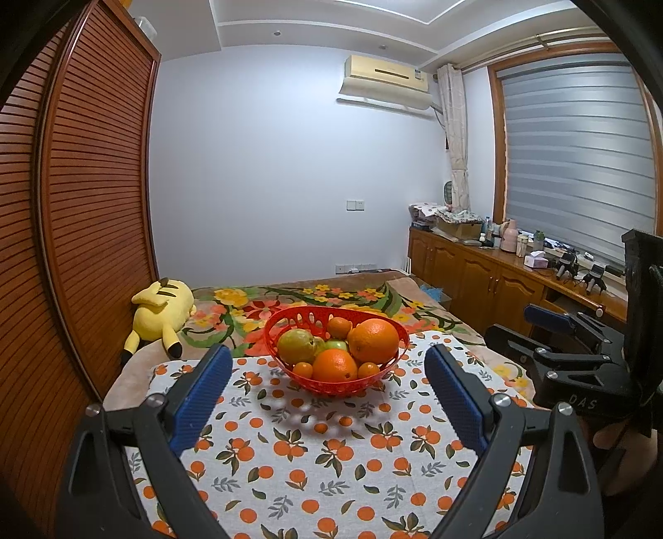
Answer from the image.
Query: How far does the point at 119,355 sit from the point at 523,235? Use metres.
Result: 2.36 metres
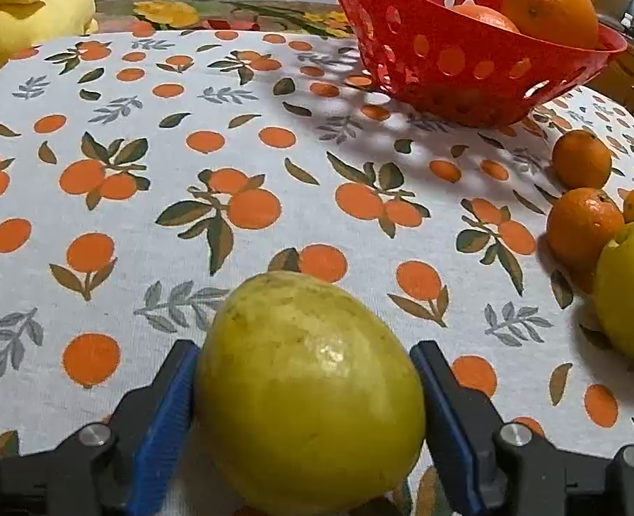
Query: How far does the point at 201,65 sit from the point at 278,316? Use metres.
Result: 0.26 metres
